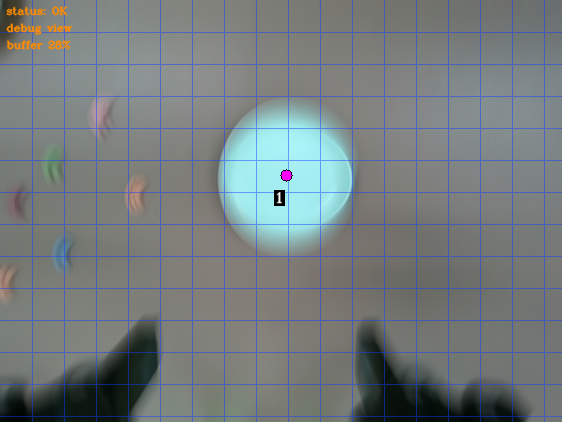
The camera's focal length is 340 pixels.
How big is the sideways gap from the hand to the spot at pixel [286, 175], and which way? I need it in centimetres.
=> 2.0 cm right
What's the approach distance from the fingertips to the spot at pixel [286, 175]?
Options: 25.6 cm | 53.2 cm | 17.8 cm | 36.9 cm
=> 36.9 cm
